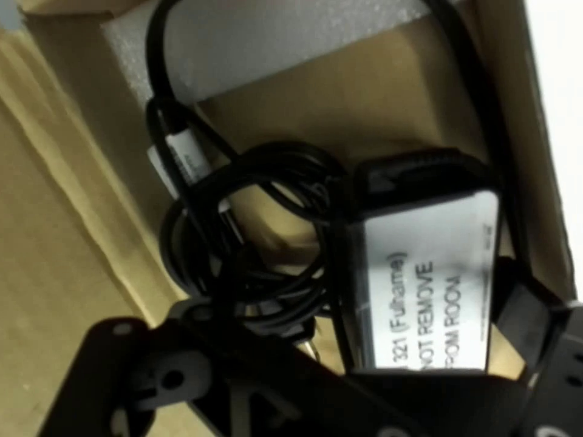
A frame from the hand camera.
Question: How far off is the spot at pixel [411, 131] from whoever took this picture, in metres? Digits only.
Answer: 0.158

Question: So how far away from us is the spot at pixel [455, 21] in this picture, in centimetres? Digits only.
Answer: 13.6

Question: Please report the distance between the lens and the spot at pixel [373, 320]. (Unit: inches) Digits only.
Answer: 6.1

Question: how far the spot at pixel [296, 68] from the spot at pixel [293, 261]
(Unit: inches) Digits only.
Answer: 3.2

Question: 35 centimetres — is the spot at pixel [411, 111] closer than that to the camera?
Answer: yep

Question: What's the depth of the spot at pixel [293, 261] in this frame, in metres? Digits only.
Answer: 0.192

